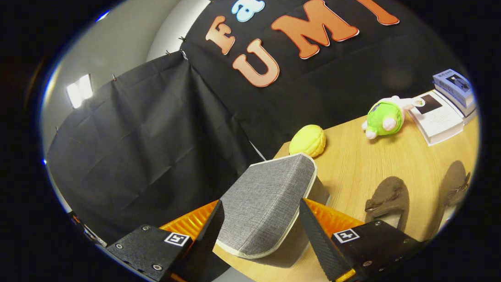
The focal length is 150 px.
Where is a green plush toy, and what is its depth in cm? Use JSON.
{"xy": [385, 118], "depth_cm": 30.1}
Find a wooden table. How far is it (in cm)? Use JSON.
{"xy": [357, 165], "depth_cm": 36.9}
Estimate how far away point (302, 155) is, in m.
0.291
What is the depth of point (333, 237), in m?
0.066
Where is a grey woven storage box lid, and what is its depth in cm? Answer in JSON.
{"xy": [263, 202], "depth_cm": 23.2}
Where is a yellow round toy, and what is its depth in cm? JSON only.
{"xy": [307, 140], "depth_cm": 54.5}
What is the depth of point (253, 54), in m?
0.749
